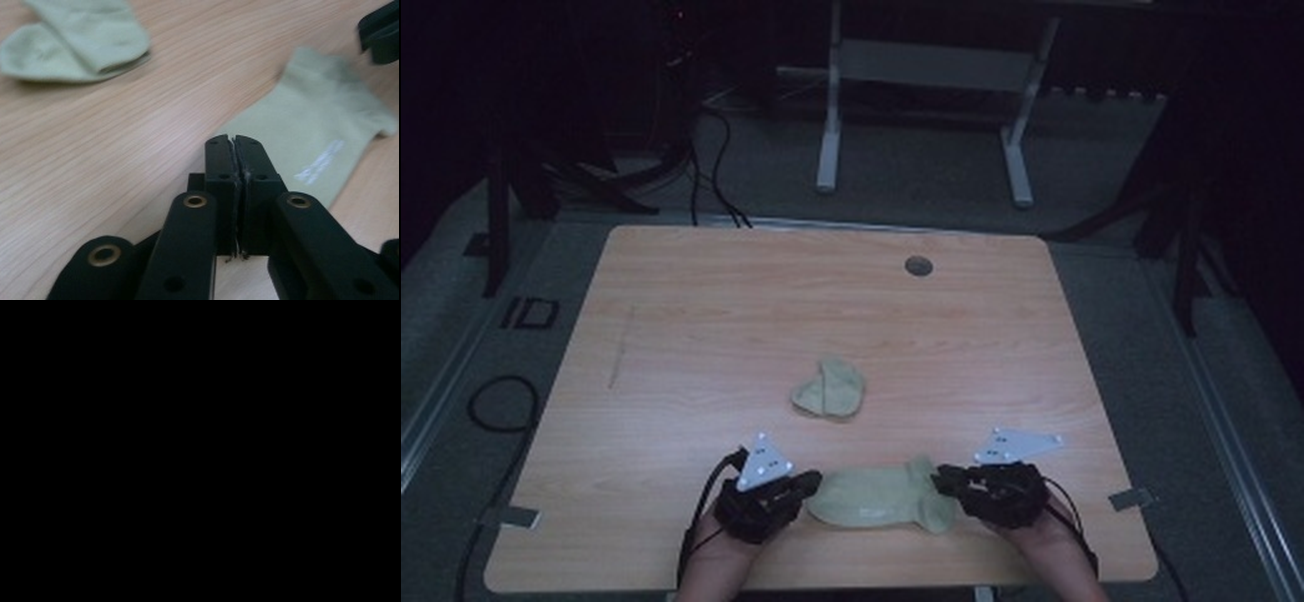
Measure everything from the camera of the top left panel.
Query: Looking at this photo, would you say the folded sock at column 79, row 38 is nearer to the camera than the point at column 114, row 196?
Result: no
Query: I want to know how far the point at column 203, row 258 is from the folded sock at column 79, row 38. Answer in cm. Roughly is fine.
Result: 19 centimetres
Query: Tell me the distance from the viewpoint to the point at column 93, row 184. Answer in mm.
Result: 141 millimetres
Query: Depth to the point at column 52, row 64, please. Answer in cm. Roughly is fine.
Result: 18 centimetres
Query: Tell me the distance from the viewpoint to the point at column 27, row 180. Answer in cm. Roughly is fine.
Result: 14 centimetres
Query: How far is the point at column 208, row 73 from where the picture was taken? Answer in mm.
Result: 207 millimetres
